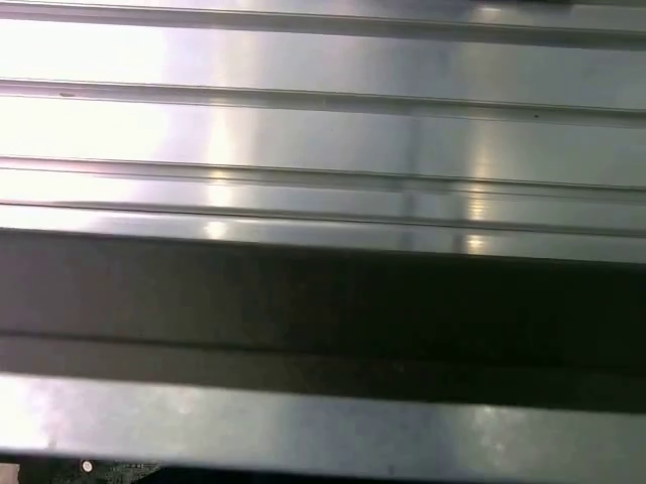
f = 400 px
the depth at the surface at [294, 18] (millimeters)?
202 mm
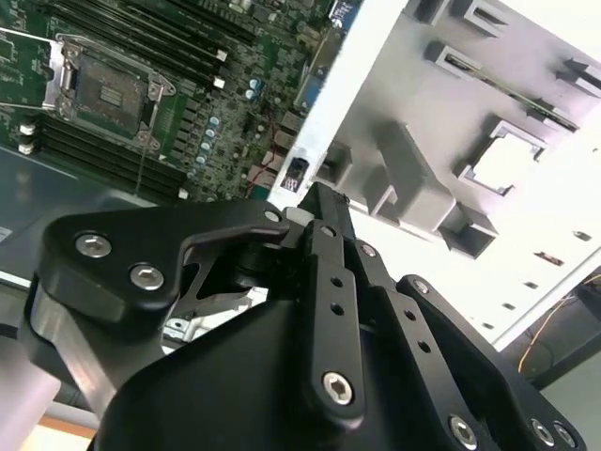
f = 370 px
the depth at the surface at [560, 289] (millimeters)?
450 mm
